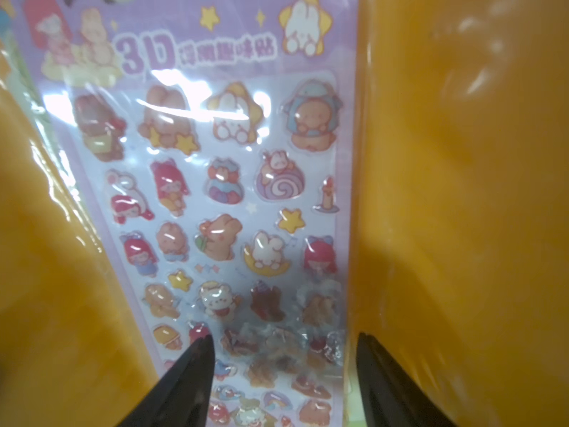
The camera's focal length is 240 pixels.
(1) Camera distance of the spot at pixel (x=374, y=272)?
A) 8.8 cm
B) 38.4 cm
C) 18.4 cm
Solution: A)
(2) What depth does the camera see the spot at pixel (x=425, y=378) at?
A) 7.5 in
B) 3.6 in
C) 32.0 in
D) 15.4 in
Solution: B)
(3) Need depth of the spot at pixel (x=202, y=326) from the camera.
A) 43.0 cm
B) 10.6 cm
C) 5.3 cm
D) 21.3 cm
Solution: B)
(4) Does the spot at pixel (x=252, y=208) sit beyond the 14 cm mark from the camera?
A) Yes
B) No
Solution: B)
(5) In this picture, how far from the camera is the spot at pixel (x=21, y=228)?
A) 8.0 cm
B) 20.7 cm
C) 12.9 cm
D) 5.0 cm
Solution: A)
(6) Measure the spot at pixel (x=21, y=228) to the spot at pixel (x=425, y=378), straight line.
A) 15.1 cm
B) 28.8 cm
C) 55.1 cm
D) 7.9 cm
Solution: A)
